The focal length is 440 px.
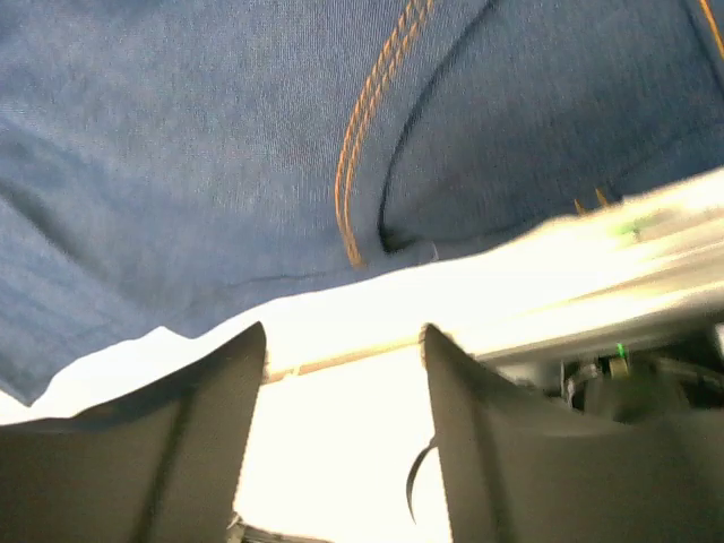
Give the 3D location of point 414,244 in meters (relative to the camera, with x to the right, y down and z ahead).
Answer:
(0.022, -0.014, 0.187)

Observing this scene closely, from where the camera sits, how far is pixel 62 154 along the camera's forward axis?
0.693 ft

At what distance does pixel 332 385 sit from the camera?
12.17 inches

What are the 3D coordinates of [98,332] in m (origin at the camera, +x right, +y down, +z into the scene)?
(-0.227, 0.046, 0.379)

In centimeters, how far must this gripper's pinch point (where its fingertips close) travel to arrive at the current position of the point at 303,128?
7.3

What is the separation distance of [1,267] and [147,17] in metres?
0.288

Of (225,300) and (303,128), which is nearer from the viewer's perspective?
(303,128)

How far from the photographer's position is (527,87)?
0.127 meters

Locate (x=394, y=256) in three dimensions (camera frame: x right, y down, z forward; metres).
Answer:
(0.014, -0.010, 0.196)

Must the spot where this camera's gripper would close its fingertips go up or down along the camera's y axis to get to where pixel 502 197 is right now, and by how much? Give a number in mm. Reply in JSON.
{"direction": "up", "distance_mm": 45}

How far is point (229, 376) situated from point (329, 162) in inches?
3.62

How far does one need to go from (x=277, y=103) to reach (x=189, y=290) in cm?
15.9

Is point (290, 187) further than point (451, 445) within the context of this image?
Yes

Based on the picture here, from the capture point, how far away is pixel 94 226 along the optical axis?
9.89 inches

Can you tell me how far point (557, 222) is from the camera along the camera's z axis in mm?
159

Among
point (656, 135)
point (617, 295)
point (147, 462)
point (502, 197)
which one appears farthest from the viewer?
point (617, 295)

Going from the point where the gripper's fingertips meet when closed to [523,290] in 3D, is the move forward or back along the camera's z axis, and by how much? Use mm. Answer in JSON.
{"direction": "forward", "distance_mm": 46}

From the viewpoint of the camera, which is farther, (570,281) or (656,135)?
(570,281)

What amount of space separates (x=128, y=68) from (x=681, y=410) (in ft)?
0.785

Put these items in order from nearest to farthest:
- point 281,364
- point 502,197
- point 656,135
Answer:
point 656,135 → point 502,197 → point 281,364

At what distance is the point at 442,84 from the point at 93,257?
247 mm

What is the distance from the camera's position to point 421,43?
0.414 feet

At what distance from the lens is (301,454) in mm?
448

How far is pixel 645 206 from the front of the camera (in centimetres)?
14.7

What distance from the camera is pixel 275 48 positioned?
14.0cm

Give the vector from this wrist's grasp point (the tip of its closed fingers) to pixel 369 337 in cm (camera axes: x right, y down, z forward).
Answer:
(1.0, 1.8, 10.8)

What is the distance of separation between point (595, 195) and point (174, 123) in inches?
6.25
